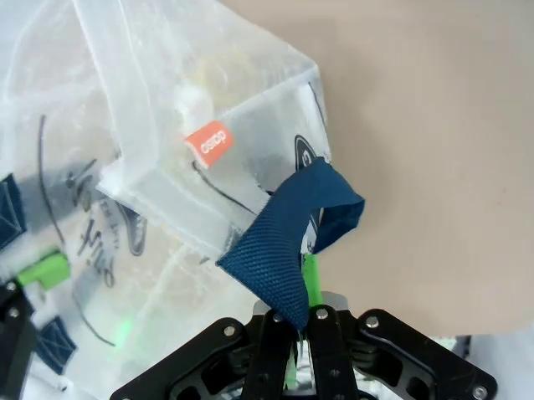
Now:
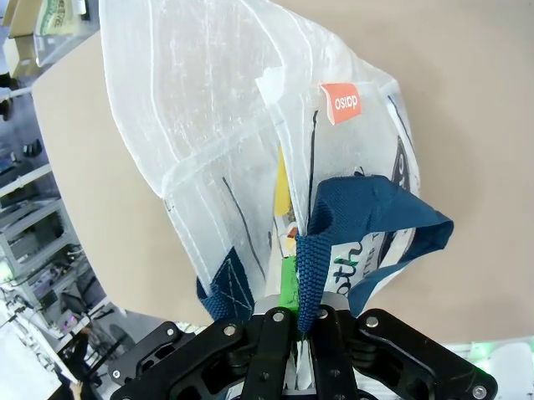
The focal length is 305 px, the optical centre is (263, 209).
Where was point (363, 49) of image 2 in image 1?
[300, 25]
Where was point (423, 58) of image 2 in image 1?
[358, 45]
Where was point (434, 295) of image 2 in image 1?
[332, 279]
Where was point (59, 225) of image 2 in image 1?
out of view
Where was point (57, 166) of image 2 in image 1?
out of view
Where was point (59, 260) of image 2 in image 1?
out of view
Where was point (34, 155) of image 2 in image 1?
out of view
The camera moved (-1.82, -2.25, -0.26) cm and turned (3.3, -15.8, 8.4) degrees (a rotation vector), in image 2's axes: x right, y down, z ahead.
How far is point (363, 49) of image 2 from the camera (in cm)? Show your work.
Same point in image 1: (300, 25)
Lens distortion: too large to triangulate
Estimated depth: about 30.4 cm
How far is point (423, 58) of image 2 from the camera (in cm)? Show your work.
Same point in image 1: (358, 45)
Lens distortion: too large to triangulate
Estimated depth: about 28.0 cm
